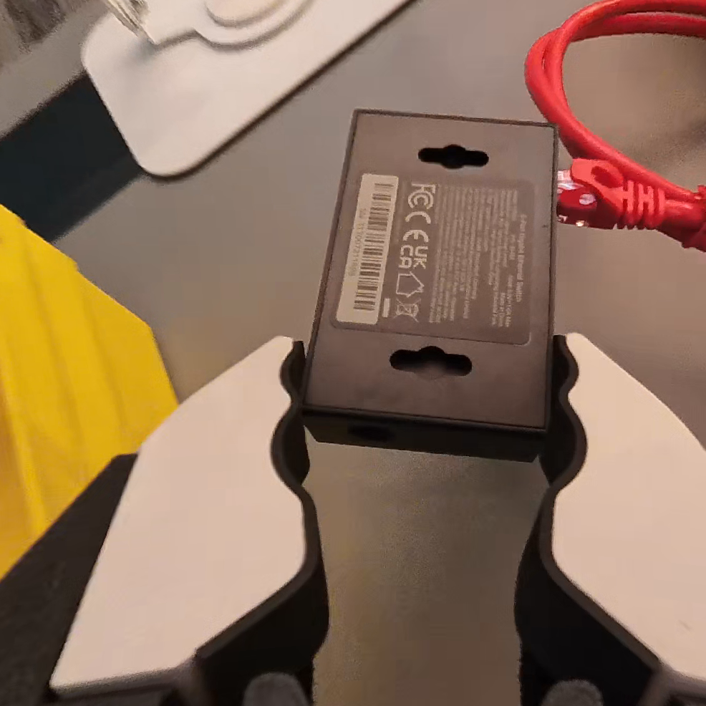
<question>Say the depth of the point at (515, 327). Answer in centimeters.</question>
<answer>12.3</answer>
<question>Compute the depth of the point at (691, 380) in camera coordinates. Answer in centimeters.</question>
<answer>18.9</answer>
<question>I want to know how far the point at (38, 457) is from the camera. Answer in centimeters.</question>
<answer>15.9</answer>
